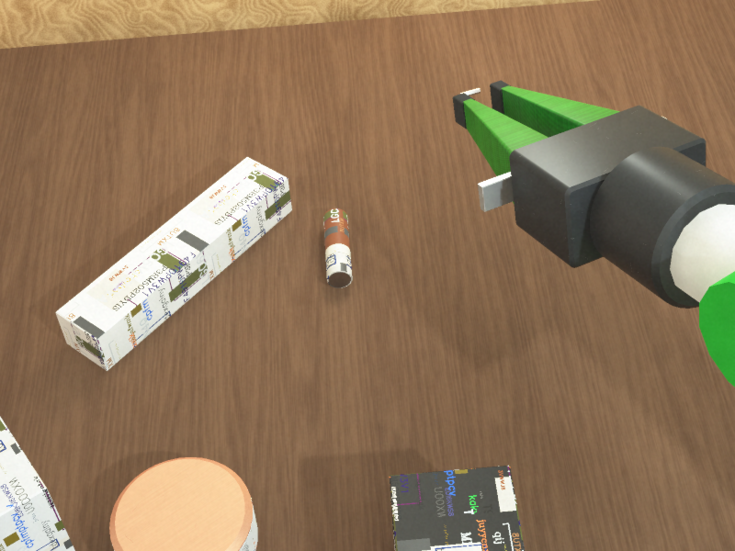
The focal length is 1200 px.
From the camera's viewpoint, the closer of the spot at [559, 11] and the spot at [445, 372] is the spot at [445, 372].
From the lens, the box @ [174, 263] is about 847 millimetres away.
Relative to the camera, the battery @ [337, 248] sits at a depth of 872 millimetres.
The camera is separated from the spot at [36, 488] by 558 millimetres.
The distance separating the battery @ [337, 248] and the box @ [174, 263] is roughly 118 millimetres.
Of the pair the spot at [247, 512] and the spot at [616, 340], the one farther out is the spot at [616, 340].
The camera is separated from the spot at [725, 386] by 794 millimetres.
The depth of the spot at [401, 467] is 763 millimetres.
